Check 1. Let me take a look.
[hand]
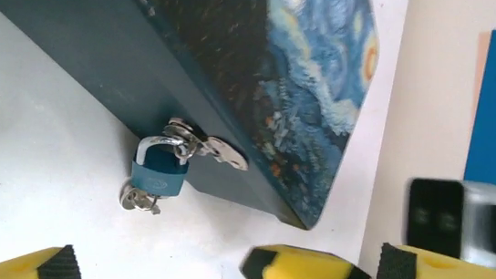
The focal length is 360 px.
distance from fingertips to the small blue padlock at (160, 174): 3 inches.
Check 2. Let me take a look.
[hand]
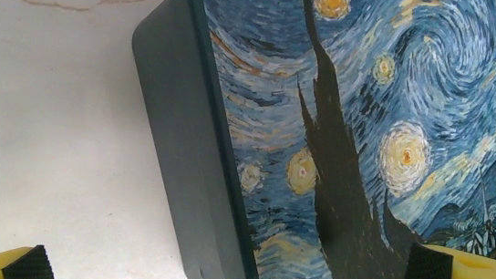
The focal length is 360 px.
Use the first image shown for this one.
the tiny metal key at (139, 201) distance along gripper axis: 3 inches.
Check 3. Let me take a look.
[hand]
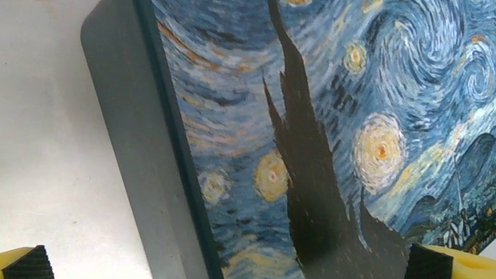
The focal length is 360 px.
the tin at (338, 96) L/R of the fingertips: Right.
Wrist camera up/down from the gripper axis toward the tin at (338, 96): Up.
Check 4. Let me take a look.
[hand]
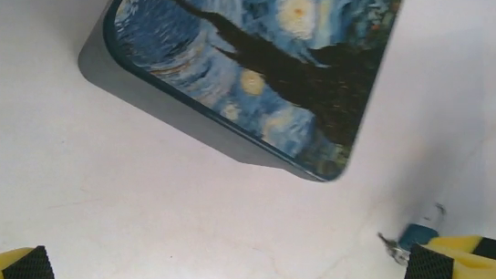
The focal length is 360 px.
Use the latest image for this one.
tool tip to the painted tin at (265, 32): 4 inches.
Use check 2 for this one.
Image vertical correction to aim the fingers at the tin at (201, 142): Up.
